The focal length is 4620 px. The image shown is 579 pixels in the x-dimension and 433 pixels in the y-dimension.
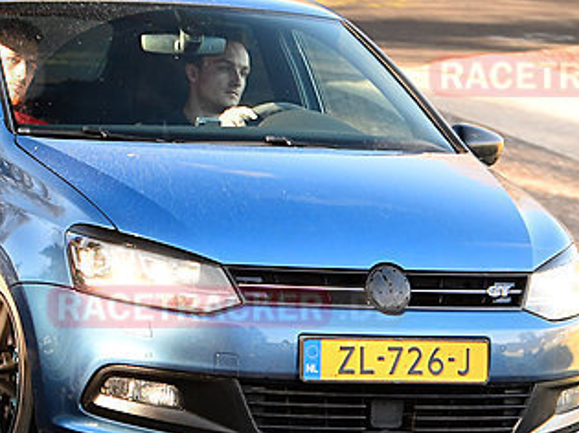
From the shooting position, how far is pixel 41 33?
49.8 ft

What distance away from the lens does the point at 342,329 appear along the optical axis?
12723mm

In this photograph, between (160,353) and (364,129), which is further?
(364,129)

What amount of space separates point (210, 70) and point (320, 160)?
110 centimetres

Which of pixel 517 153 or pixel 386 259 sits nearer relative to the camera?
pixel 386 259

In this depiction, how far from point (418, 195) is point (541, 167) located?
17.4 m

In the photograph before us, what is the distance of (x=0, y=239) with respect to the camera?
43.9ft

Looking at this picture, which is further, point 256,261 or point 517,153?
point 517,153

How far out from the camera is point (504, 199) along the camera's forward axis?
46.6 feet

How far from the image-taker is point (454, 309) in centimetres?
1308

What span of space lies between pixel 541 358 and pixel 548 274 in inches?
13.8

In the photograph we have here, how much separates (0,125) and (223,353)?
193 cm

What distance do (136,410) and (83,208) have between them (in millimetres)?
645

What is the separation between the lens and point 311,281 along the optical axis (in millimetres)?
12782

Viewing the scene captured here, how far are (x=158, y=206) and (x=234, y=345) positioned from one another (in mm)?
587

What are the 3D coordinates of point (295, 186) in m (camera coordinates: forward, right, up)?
(13.50, 0.02, 0.09)

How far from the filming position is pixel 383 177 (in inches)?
553

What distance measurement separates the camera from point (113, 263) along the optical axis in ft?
42.2

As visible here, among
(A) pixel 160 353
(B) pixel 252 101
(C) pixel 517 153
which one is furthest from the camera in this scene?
(C) pixel 517 153

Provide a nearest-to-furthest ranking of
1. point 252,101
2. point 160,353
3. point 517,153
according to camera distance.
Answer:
point 160,353 < point 252,101 < point 517,153

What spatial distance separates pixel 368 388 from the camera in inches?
505

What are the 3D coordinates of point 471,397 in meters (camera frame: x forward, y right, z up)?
(13.12, 0.52, -0.51)

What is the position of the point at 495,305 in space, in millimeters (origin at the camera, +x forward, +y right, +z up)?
(13259, 590, -256)
